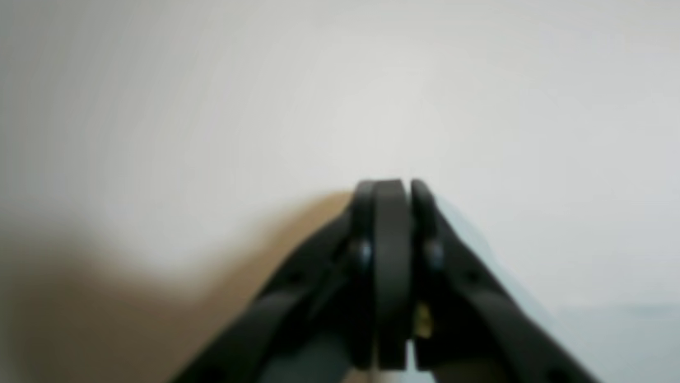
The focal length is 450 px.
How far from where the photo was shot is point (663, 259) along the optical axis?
0.332 ft

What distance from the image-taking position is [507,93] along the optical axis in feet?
0.380

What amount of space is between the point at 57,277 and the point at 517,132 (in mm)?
154

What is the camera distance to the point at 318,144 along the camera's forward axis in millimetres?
130

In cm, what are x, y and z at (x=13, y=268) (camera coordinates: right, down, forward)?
(-11.2, 2.7, 16.5)

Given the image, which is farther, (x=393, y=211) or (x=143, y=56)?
(x=143, y=56)

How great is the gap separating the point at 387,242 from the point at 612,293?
0.198 ft

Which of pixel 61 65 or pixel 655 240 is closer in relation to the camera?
pixel 655 240

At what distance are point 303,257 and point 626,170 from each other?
0.270 ft

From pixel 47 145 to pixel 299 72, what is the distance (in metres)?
0.090

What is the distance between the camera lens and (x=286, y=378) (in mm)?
72

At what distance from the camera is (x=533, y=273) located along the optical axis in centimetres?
11.1

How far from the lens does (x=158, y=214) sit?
144 mm

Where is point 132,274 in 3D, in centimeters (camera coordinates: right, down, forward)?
(-6.5, 2.7, 14.8)

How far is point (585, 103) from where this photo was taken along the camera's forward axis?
4.33 inches

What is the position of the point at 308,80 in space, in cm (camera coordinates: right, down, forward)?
(-0.8, -3.1, 13.1)

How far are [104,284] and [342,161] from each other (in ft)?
0.293

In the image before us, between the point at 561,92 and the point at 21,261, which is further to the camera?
the point at 21,261

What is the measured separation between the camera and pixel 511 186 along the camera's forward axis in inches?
4.47

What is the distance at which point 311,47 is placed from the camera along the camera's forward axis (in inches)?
5.16

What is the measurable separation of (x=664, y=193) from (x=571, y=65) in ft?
0.131
